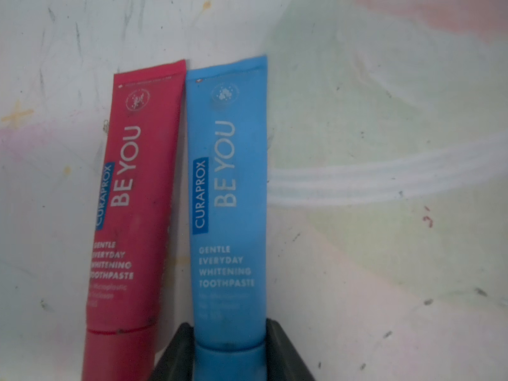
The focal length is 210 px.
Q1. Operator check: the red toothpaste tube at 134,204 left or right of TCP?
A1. left

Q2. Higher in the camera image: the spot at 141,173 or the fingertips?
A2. the spot at 141,173

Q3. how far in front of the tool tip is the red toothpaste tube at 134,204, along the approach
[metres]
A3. 0.026 m

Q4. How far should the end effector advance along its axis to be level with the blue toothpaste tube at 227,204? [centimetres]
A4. 1.8 cm

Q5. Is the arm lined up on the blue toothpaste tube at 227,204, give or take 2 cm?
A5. no

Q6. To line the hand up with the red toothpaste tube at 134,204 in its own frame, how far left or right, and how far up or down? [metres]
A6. left by 0.044 m, up by 0.042 m

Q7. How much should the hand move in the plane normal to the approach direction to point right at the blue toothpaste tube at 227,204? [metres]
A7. left by 0.001 m, up by 0.046 m

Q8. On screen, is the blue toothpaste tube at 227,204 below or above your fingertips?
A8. above

